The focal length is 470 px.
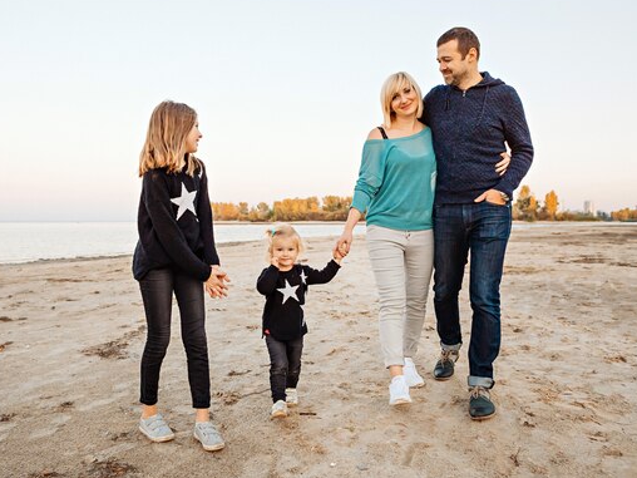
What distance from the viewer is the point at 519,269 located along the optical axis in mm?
10689

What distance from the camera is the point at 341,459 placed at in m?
2.47

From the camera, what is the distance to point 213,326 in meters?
5.61

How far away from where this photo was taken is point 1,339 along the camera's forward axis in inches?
203

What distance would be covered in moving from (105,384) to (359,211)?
2410mm

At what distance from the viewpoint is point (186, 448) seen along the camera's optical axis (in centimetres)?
263

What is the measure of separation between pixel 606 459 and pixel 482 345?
901 mm

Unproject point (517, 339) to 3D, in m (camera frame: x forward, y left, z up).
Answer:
(4.84, -2.01, -1.02)

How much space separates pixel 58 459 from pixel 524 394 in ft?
9.74

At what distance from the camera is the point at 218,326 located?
5.60 metres

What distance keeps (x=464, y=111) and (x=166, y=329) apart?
2.41 meters

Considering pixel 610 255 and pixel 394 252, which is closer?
pixel 394 252

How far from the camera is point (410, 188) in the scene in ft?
10.9

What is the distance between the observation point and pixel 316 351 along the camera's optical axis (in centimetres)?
449

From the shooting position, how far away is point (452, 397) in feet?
10.9

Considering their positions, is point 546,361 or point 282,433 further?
point 546,361

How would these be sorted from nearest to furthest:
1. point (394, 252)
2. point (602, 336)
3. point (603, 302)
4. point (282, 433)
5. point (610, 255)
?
point (282, 433) < point (394, 252) < point (602, 336) < point (603, 302) < point (610, 255)

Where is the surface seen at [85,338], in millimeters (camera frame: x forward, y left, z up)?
(5134, 2597, -1105)

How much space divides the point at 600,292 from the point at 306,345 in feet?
17.0

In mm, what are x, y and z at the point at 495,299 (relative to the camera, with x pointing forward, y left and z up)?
(3139, -1167, -397)

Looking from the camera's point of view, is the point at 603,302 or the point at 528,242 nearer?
the point at 603,302

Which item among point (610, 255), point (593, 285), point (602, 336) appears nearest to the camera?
point (602, 336)

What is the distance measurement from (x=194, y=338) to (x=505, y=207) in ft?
7.21
